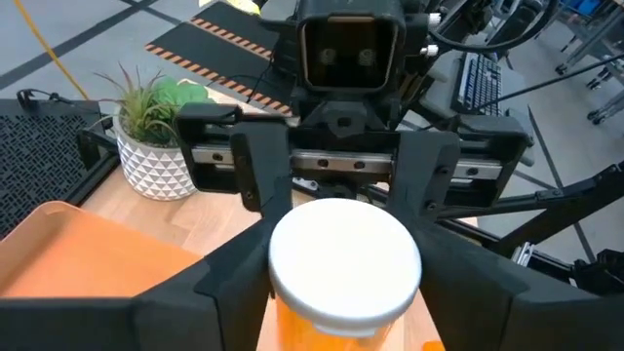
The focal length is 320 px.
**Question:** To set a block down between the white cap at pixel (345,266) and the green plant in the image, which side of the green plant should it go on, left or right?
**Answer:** right

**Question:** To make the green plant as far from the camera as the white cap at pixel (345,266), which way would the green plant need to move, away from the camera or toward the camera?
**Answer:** toward the camera

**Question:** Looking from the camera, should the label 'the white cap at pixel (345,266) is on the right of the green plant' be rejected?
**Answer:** no

